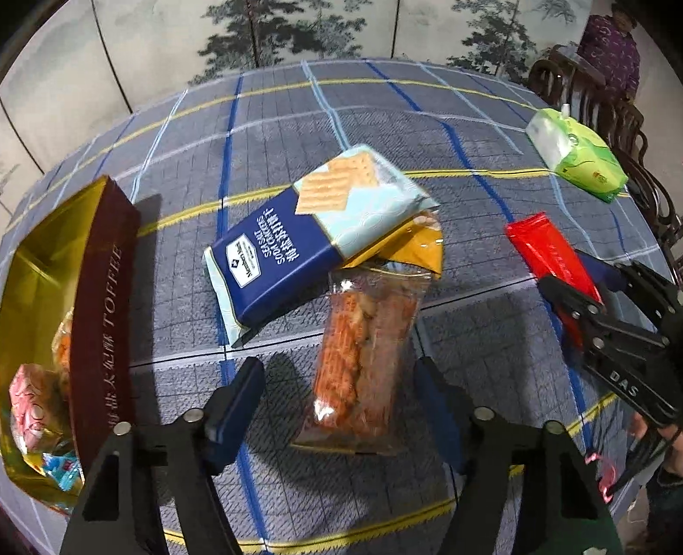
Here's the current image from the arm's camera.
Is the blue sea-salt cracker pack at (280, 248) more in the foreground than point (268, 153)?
yes
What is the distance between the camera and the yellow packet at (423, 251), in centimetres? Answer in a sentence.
The yellow packet at (423, 251) lies at roughly 14.6 centimetres from the camera.
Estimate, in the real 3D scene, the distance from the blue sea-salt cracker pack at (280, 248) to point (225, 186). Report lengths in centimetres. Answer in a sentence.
Measured point to point, the blue sea-salt cracker pack at (280, 248) and point (225, 186) are 10.4 centimetres apart.
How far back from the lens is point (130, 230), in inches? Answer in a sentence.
The distance from the camera to point (130, 230) is 6.2 inches.
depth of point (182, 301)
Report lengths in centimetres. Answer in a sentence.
Along the camera's viewing axis, point (182, 301) is 14.1 centimetres out.
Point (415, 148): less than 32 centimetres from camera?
yes
